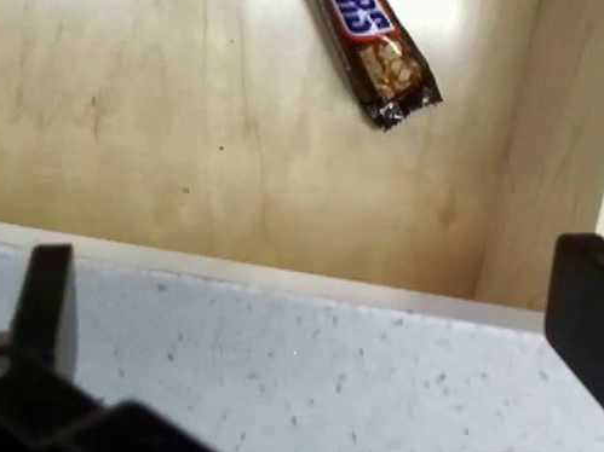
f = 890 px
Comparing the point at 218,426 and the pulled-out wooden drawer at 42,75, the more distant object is the pulled-out wooden drawer at 42,75.
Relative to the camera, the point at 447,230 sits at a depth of 0.436 meters.
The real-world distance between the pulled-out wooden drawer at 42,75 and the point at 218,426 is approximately 0.200 meters.
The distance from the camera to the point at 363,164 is 0.425 meters.
